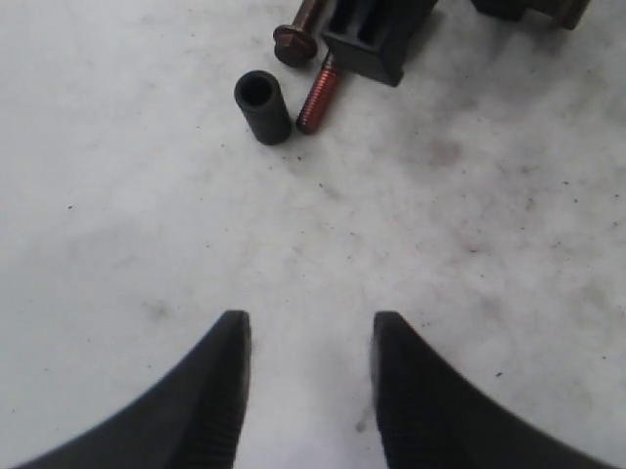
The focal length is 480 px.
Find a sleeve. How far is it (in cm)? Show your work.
Pixel: (262, 106)
Edge pixels: (243, 114), (284, 101)
Size in pixels = sqrt((284 - 243)^2 + (114 - 101)^2) = 43 px
Actual size: about 1.7 cm
Distance = focal length * actual size / size in pixels = 480 * 1.7 / 43 = 19.0 cm
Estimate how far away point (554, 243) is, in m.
0.19
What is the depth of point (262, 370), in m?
0.19
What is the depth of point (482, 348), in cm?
18.4
